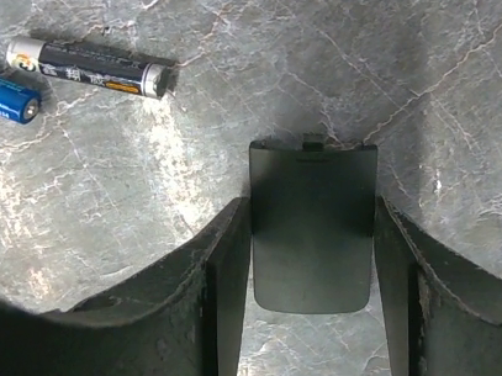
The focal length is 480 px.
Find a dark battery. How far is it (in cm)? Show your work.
Location: (62, 61)
Edges: (7, 49), (166, 82)
Apparent size = √((166 - 7)² + (82 - 49)²) = 162 px
Physical size ≈ 4.3 cm
Depth = focal length × physical size / apparent size = 480 × 4.3 / 162 = 12.7 cm
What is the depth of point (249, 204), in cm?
14.6
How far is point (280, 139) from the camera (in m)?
0.146
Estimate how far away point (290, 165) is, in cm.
14.2
